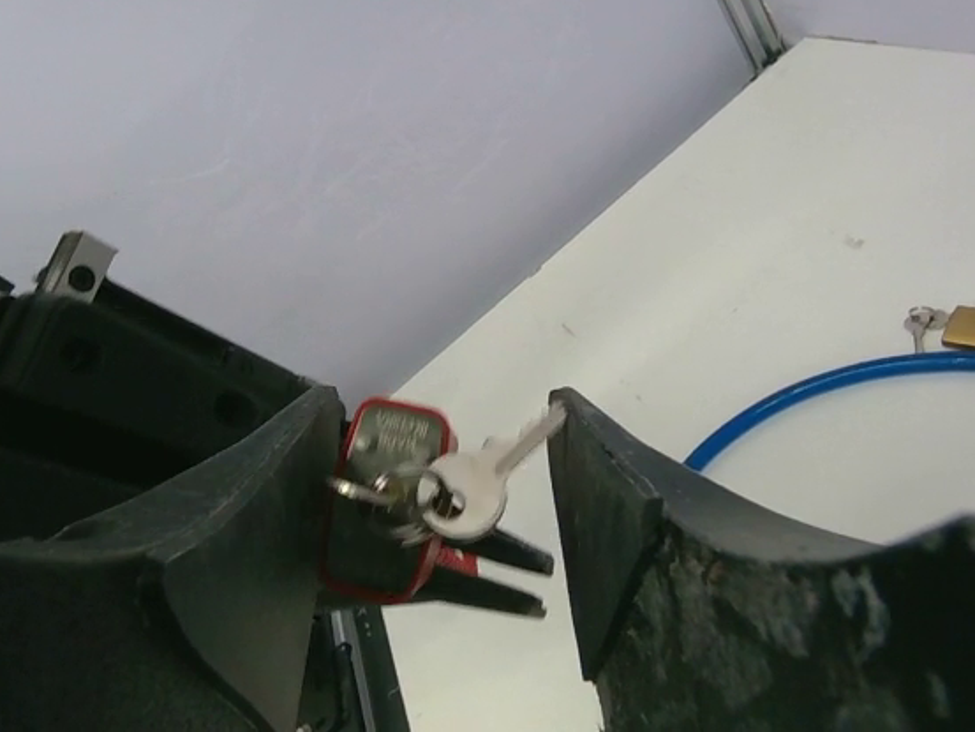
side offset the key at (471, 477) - right: 0.5 centimetres
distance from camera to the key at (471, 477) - 11.9 centimetres
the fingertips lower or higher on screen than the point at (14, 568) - higher
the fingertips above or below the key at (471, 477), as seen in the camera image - above
